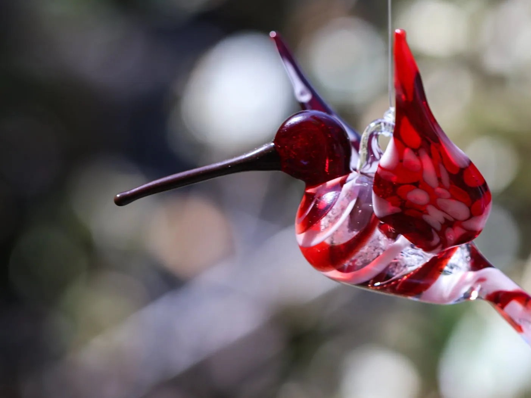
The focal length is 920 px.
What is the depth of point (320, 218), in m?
0.171
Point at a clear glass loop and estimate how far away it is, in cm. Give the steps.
Location: (372, 141)
Opposite edges: (361, 173), (390, 107)
Size in pixels = sqrt((390 - 361)^2 + (173 - 107)^2) = 72 px
Actual size ≈ 1.4 cm
Distance = focal length * actual size / size in pixels = 920 * 1.4 / 72 = 17.9 cm
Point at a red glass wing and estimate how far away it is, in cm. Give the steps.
Location: (426, 171)
Opposite edges: (396, 31), (446, 248)
Size in pixels = sqrt((446 - 396)^2 + (248 - 31)^2) = 223 px
Actual size ≈ 3.7 cm
Distance = focal length * actual size / size in pixels = 920 * 3.7 / 223 = 15.3 cm
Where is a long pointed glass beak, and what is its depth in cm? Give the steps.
Location: (206, 174)
Opposite edges: (113, 199), (277, 154)
Size in pixels = sqrt((277 - 113)^2 + (199 - 154)^2) = 170 px
Actual size ≈ 3.1 cm
Distance = focal length * actual size / size in pixels = 920 * 3.1 / 170 = 16.8 cm
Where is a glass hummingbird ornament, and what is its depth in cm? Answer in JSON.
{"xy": [391, 204], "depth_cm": 15.8}
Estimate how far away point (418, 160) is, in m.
0.154
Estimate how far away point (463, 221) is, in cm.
15.6
